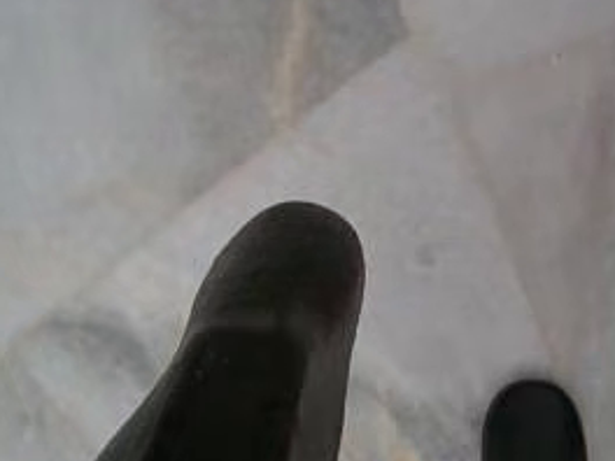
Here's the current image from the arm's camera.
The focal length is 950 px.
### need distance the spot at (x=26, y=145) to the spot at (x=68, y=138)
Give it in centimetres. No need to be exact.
About 3 cm apart.

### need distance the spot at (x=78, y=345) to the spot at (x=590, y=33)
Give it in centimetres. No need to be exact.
About 43 cm apart.

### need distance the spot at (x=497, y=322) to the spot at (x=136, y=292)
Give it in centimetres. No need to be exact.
About 26 cm apart.

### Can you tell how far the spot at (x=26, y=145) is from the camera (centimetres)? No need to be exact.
72 cm.

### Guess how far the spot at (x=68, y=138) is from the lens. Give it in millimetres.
It's roughly 716 mm from the lens.

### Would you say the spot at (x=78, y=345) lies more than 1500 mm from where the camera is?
No

